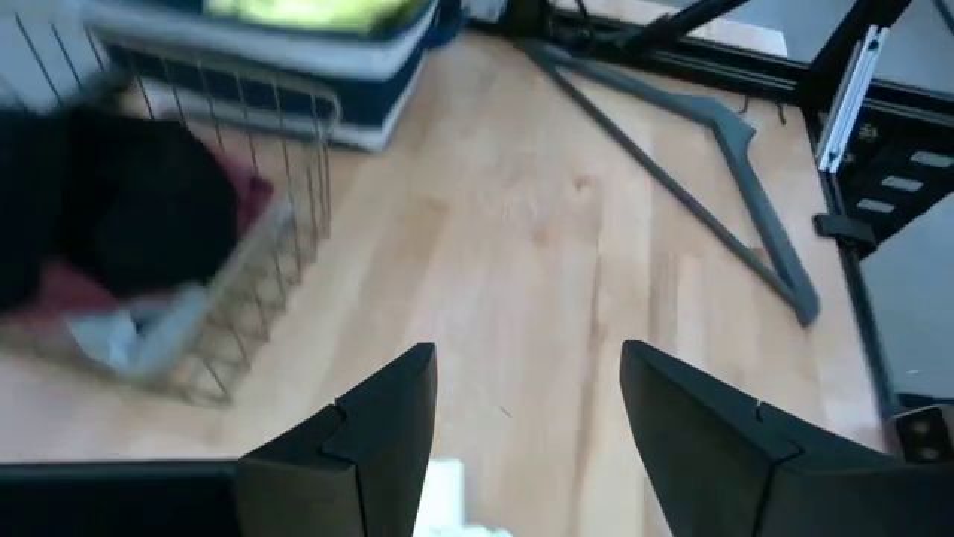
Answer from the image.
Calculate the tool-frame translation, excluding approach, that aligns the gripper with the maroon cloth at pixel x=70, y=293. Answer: To line the gripper up with the maroon cloth at pixel x=70, y=293 in its own frame, it should move 262 mm left and 56 mm down.
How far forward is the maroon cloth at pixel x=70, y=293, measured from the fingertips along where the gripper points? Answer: Along the gripper's pointing direction, the maroon cloth lies ahead of the fingertips by 174 mm.
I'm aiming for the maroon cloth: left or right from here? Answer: From the hand's current position, the maroon cloth is to the left.
